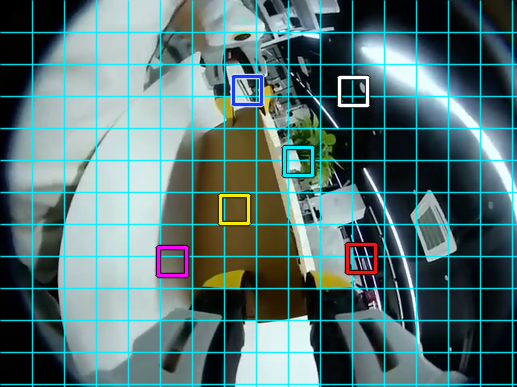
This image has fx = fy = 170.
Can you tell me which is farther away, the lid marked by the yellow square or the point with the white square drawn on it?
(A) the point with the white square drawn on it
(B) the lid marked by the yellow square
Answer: (A) the point with the white square drawn on it
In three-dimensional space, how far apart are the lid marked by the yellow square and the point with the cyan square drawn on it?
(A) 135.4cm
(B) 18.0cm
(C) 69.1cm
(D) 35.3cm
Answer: (C) 69.1cm
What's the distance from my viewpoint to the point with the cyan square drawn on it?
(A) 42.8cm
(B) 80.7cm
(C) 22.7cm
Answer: (B) 80.7cm
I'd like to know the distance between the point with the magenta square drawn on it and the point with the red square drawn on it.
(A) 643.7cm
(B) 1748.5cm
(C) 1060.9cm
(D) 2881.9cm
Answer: (A) 643.7cm
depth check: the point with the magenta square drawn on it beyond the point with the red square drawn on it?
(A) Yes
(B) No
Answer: (B) No
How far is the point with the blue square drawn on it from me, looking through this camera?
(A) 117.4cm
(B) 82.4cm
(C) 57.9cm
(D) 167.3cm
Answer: (B) 82.4cm
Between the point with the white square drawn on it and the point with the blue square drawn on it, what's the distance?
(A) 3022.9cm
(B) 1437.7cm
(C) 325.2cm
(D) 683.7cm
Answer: (C) 325.2cm
